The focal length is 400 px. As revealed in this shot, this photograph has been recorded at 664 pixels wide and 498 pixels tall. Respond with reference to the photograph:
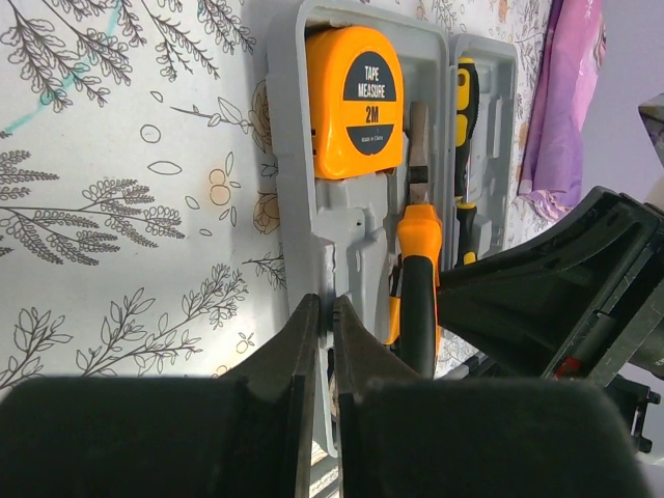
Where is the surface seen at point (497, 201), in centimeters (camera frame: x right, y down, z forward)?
(13.7, -4.4, 33.9)

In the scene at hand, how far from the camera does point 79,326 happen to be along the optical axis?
117 millimetres

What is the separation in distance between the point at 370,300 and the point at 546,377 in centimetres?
10.1

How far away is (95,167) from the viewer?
0.373 ft

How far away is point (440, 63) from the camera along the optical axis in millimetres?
215

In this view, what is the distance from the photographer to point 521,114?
0.417 metres

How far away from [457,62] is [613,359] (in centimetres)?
17.5

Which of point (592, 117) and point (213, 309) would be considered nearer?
point (213, 309)

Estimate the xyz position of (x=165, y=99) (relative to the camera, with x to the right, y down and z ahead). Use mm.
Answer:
(-53, -49, 126)

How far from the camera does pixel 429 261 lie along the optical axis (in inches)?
8.31

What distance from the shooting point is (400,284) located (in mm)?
220

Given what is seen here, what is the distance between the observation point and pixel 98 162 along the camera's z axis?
114 millimetres

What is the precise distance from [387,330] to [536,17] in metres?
0.377

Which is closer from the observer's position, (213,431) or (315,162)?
(213,431)

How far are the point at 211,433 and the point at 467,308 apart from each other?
21.8cm

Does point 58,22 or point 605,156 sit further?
point 605,156

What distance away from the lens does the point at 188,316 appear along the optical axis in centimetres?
14.6

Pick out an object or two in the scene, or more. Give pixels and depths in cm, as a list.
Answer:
- case (282,156): 15.3 cm
- orange tape measure (355,99): 15.5 cm
- black-and-yellow screwdriver (466,145): 25.6 cm
- orange-and-black pliers (420,260): 21.0 cm
